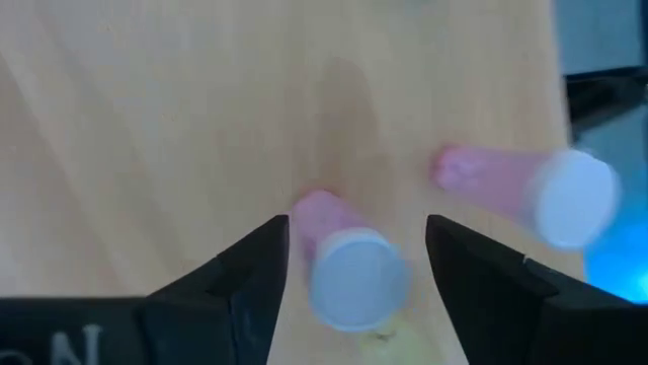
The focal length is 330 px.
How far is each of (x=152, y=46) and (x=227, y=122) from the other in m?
0.035

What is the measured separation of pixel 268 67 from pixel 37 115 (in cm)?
11.5

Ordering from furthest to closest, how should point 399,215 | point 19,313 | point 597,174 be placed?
point 399,215
point 597,174
point 19,313

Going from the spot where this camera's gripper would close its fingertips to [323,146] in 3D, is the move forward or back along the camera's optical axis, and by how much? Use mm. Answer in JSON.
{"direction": "forward", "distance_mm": 22}

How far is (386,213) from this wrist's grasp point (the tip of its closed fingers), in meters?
0.036

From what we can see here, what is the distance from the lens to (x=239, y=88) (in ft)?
0.397

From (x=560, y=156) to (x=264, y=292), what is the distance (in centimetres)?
8.5

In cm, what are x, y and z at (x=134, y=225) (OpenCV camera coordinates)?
(-9.7, 2.3, 16.7)

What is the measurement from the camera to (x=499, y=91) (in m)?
0.140

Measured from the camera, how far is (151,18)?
111 millimetres

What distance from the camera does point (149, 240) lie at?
17.0 centimetres

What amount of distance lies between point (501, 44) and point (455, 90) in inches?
1.10

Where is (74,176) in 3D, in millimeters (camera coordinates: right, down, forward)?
(-120, -2, 158)

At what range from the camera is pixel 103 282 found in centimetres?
17.0

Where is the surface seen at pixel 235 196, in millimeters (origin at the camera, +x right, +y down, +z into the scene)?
(-34, 6, 129)

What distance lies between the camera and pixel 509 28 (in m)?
0.136

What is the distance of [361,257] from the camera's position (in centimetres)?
8.4

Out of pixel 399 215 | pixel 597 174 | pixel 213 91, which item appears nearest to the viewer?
pixel 597 174

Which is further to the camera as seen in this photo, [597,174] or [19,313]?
[597,174]

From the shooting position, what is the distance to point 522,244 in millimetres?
158

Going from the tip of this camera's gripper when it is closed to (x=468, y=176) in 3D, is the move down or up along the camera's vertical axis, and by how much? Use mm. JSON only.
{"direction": "up", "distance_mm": 20}

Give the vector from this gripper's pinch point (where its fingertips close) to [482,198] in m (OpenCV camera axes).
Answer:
(0.044, -0.012, 0.003)

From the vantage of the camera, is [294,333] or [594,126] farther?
[594,126]

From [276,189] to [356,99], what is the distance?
47 mm

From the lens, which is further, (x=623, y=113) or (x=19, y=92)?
(x=623, y=113)

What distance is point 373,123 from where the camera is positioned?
0.436ft

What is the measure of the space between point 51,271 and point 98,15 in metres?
0.130
